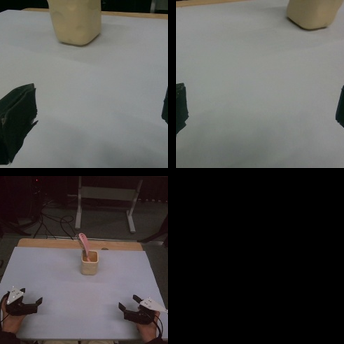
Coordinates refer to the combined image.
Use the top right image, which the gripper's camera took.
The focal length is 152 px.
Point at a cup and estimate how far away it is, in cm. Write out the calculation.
Position in the image: (312, 13)
Opposite edges: (286, 15), (335, 15)
Apparent size = 335 - 286 = 49 px
Actual size ≈ 9.6 cm
Distance from the camera = focal length × actual size / apparent size = 152 × 9.6 / 49 = 29.8 cm
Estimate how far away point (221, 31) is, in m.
0.277
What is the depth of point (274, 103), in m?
0.176
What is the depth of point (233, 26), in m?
0.293
